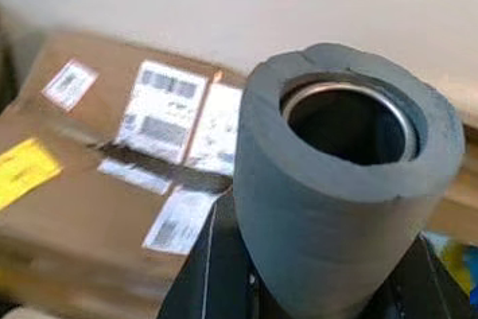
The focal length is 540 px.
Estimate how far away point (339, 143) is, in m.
0.077
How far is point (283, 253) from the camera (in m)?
0.066
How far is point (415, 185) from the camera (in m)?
0.060
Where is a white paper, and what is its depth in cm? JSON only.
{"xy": [214, 146], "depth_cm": 75.6}
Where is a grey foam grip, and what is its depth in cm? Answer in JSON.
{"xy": [330, 222], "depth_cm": 6.0}
